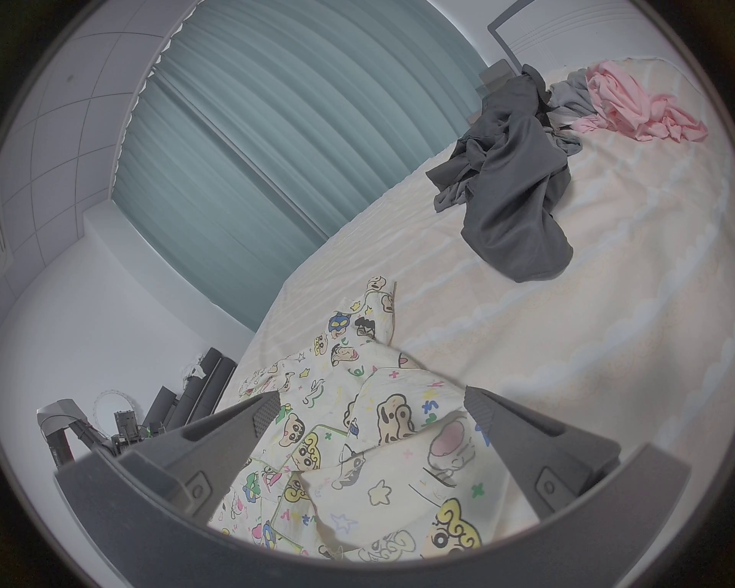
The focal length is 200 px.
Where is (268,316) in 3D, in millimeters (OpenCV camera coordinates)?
(-503, 116, 939)

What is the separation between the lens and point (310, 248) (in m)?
1.567

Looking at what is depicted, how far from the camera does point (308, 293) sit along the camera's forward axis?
655 mm

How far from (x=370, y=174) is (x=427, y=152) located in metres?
0.410

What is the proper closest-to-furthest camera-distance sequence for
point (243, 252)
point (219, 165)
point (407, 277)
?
point (407, 277) < point (219, 165) < point (243, 252)

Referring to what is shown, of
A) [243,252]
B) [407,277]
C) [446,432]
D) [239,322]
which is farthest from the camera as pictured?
[239,322]

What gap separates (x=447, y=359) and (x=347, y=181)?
137.5 centimetres

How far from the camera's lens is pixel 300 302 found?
0.651 meters

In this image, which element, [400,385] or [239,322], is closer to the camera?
[400,385]

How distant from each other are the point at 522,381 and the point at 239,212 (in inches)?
73.45

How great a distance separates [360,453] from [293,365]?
254mm

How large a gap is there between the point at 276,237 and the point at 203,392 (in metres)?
1.721

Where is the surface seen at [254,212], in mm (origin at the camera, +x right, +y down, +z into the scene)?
(-903, -651, 1385)

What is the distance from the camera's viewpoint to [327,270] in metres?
0.685

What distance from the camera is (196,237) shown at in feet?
4.999

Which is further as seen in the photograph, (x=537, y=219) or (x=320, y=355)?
(x=320, y=355)

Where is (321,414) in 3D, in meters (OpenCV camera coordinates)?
(-0.056, 0.149, 0.217)

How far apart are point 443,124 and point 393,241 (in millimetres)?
1195

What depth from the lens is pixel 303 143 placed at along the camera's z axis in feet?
3.562

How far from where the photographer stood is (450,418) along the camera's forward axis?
0.124 m

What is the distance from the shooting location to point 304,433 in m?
0.211

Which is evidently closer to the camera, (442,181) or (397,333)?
(397,333)

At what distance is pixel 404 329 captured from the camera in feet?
0.750
